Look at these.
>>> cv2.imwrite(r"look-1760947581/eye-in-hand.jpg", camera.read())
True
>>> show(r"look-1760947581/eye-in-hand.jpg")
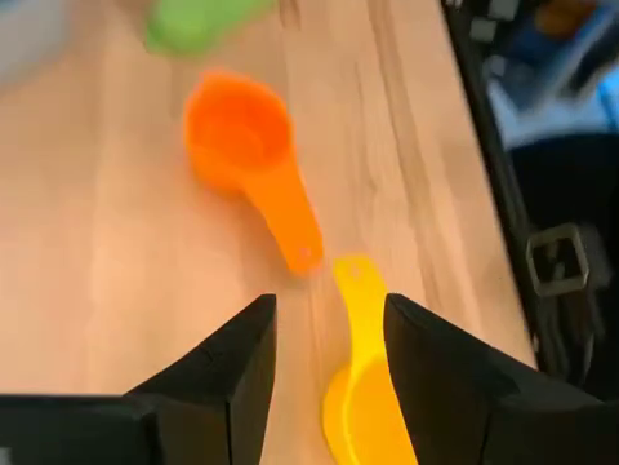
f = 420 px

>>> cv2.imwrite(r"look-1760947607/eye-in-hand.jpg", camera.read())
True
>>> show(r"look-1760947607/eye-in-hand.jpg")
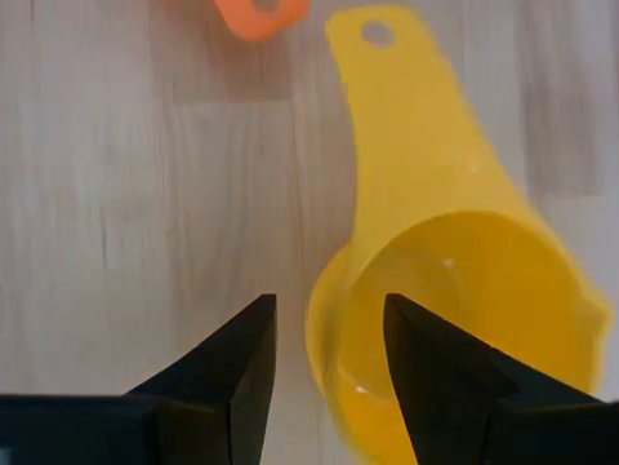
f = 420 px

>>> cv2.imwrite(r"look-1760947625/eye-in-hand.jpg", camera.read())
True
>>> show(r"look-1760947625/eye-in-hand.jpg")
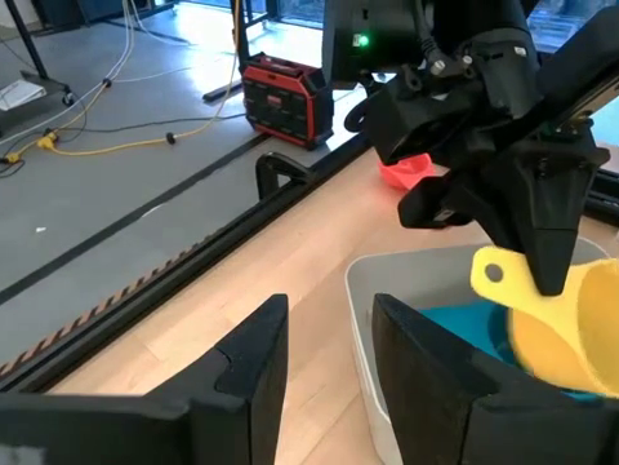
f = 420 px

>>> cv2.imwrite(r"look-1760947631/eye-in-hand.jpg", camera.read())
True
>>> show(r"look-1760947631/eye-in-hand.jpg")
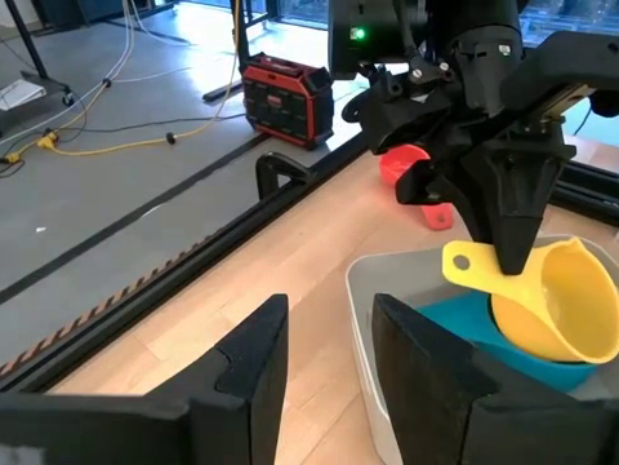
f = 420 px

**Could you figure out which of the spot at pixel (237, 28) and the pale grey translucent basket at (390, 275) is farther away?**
The spot at pixel (237, 28)

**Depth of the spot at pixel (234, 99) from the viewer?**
Around 2865mm

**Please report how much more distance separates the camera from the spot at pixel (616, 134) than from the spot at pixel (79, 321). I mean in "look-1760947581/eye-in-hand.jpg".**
Around 432mm

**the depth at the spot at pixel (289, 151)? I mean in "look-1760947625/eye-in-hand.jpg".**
Around 2286mm

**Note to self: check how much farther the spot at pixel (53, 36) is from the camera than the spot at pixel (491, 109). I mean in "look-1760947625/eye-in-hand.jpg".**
Around 3902mm

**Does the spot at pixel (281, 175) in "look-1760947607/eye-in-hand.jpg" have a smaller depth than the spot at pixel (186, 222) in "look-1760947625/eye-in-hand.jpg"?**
Yes

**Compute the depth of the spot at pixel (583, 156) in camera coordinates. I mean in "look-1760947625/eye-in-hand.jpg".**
Around 227mm

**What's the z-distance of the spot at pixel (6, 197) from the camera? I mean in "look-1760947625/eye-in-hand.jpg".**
Around 2079mm

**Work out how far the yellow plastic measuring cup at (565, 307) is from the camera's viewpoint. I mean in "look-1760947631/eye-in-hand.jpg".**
Around 294mm

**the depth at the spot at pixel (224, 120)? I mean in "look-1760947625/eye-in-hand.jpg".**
Around 2634mm

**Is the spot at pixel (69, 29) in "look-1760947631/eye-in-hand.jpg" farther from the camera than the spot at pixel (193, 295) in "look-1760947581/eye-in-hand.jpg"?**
Yes

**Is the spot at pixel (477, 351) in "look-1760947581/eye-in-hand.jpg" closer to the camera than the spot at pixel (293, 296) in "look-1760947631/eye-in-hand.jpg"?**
Yes

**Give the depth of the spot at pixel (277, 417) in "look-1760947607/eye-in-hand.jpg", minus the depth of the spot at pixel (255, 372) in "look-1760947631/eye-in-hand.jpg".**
84mm

